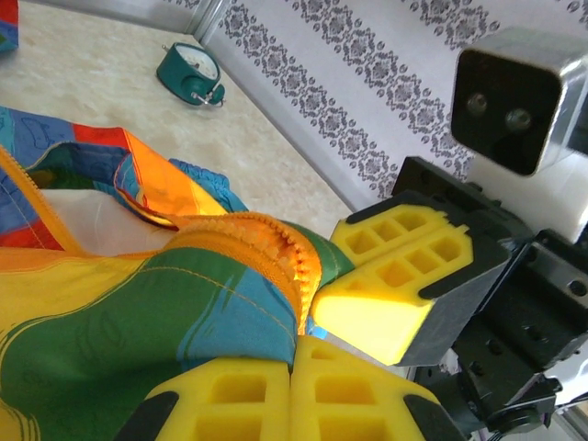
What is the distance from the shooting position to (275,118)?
779 mm

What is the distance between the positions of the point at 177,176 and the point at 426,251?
1.106 feet

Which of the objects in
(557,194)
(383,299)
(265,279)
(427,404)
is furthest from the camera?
(557,194)

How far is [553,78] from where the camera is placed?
4.34 inches

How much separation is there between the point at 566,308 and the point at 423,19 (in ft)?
2.008

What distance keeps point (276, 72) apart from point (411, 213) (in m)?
0.679

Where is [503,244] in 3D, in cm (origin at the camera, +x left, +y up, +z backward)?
(-8.2, -0.8, -13.6)

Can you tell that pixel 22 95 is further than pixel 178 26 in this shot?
No

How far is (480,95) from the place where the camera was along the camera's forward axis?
0.133 metres

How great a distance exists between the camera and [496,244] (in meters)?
0.134

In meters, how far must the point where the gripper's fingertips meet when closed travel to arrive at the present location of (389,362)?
0.054

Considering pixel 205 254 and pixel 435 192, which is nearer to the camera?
pixel 205 254

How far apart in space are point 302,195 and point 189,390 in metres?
0.558

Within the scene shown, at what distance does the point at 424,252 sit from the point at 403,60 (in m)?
0.608

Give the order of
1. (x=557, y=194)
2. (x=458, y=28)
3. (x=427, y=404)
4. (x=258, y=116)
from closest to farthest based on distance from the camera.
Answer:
1. (x=427, y=404)
2. (x=557, y=194)
3. (x=458, y=28)
4. (x=258, y=116)

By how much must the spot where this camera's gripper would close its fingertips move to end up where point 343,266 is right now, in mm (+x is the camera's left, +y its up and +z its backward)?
(-19, 19, -37)

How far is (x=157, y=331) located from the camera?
7.9 centimetres

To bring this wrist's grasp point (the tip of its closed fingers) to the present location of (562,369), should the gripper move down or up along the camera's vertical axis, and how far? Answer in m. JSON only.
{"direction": "down", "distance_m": 0.109}

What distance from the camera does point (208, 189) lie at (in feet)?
1.434

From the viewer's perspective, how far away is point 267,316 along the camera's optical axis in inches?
3.12

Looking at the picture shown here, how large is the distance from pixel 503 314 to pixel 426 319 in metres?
0.058

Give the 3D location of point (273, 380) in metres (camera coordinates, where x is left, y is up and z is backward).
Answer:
(0.003, -0.030, -0.069)

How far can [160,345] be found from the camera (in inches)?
3.10

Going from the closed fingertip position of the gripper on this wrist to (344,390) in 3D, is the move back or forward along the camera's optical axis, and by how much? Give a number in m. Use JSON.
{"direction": "back", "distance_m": 0.020}

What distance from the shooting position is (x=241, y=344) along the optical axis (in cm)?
7.6

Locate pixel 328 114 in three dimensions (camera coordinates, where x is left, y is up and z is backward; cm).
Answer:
(-8.2, 22.0, -72.8)

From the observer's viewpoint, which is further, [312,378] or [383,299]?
[383,299]
